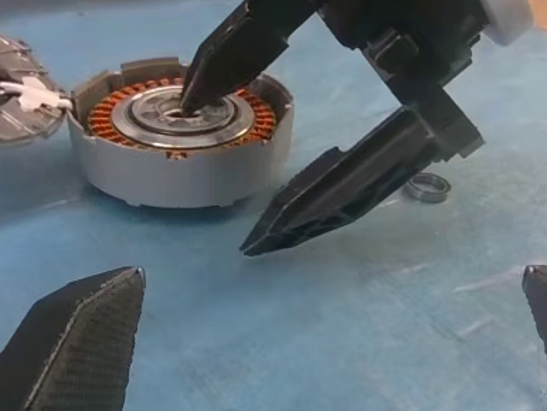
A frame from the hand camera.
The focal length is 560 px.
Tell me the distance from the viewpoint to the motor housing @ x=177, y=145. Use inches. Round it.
8
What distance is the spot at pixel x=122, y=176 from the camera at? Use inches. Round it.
8
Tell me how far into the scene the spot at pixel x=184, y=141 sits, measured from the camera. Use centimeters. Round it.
22
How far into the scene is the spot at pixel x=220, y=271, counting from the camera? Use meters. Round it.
0.20
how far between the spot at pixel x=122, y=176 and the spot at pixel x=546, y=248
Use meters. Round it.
0.18
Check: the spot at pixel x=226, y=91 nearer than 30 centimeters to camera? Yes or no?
yes
